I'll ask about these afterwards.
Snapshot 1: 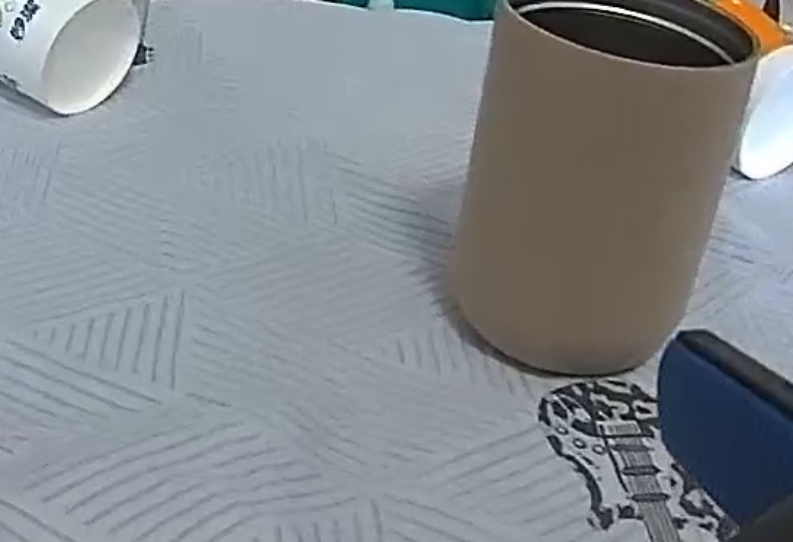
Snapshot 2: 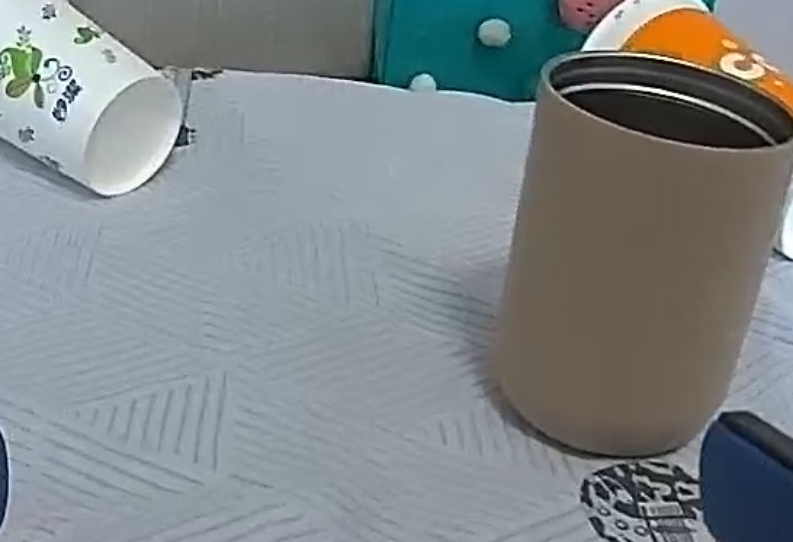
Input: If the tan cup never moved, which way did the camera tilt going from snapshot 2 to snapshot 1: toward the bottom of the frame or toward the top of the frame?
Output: toward the bottom of the frame
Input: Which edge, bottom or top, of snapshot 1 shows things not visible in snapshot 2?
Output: bottom
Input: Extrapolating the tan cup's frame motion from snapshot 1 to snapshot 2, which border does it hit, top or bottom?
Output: bottom
